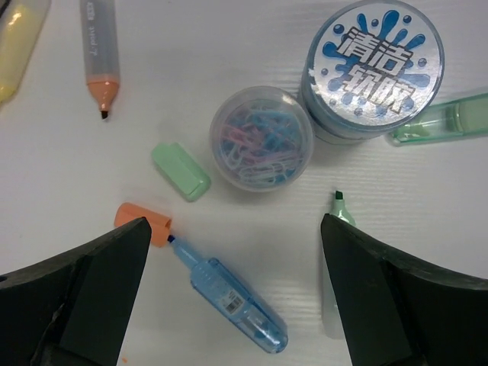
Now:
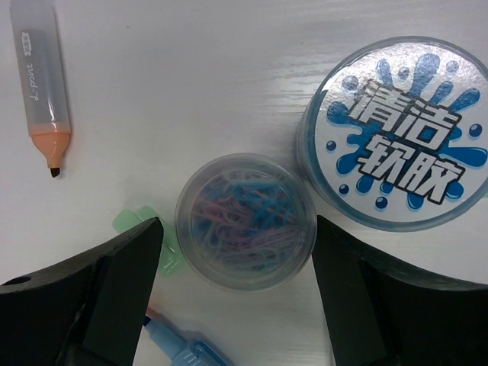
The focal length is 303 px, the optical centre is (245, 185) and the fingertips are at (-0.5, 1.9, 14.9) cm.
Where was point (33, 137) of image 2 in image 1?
[89, 85]
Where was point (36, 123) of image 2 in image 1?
[93, 74]
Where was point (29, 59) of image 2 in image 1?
[91, 22]
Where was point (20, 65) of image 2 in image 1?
[84, 27]
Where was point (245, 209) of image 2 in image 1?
[260, 134]
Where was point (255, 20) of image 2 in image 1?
out of view
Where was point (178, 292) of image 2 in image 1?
[198, 215]
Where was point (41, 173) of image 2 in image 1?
[94, 116]
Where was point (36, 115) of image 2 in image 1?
[93, 67]
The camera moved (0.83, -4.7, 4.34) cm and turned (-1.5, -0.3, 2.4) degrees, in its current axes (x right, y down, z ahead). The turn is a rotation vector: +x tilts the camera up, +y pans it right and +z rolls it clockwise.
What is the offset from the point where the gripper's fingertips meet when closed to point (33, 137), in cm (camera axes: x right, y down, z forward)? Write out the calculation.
Same point in image 1: (89, 85)
Lens distortion: small
With the camera's turn undone = (89, 85) rotated by (1.5, 0.3, -2.4) degrees = (85, 83)
Disparity in y = 83 - 137 = -54 px
Pixels from centre = 83 - 185 = -102 px
Depth = (focal length * move down - pixels from centre * move ahead) / disparity = (303 * (-4.7) - (-102) * 4.34) / (-54) = (-1424.1 - (-442.68)) / (-54) = -981.42 / (-54) = 18.2 cm
Right of the camera: about -13.0 cm
Down from the camera: about -2.9 cm
Offset = (right, down, depth) - fingertips = (-13.0, -2.9, 18.2) - (-0.5, 1.9, 14.9) = (-12.5, -4.8, 3.3) cm
Is that point where the fingertips would close? no
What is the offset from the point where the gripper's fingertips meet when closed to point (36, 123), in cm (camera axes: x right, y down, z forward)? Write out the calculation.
Same point in image 1: (93, 74)
Lens distortion: small
With the camera's turn undone = (93, 74) rotated by (1.5, 0.3, -2.4) degrees = (89, 72)
Disparity in x = 89 - 36 = 53 px
Pixels from centre = 89 - 245 = -156 px
Depth = (focal length * move right - pixels from centre * move ahead) / disparity = (303 * 0.83 - (-156) * 4.34) / 53 = (251.49 - (-677.04)) / 53 = 928.53 / 53 = 17.5 cm
Right of the camera = (x - centre x) * depth / focal length = (36 - 245) * 17.5 / 303 = -12.1 cm
Down from the camera = (y - centre y) * depth / focal length = (123 - 185) * 17.5 / 303 = -3.6 cm
Offset = (right, down, depth) - fingertips = (-12.1, -3.6, 17.5) - (-0.5, 1.9, 14.9) = (-11.6, -5.5, 2.6) cm
Is that point where the fingertips would close? no
